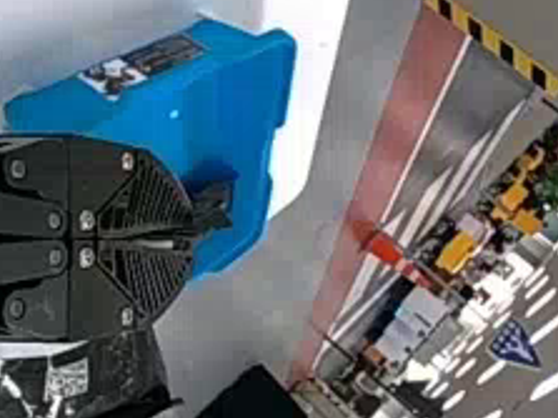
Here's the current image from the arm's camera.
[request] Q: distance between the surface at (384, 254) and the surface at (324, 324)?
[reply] 153 cm
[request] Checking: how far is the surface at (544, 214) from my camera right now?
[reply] 918 cm
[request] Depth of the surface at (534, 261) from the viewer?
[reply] 887 cm
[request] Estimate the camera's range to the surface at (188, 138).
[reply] 57 cm
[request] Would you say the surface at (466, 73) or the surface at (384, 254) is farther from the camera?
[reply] the surface at (384, 254)
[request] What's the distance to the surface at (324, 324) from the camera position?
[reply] 617 cm
